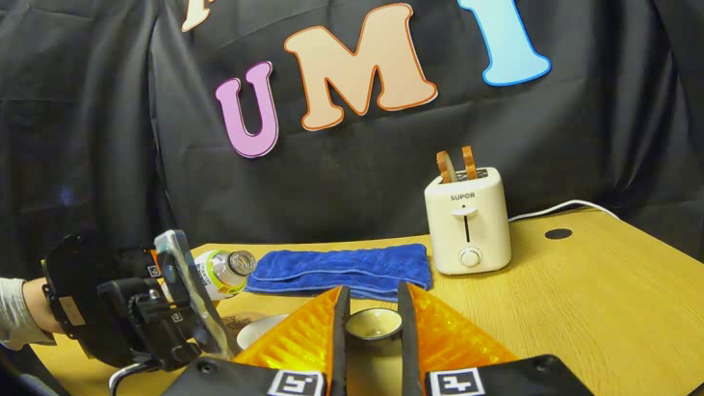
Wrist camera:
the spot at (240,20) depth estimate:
35.7in
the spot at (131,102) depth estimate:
40.6in
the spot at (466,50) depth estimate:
25.1in
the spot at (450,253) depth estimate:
18.1in
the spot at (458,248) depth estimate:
17.7in
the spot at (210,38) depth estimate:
38.5in
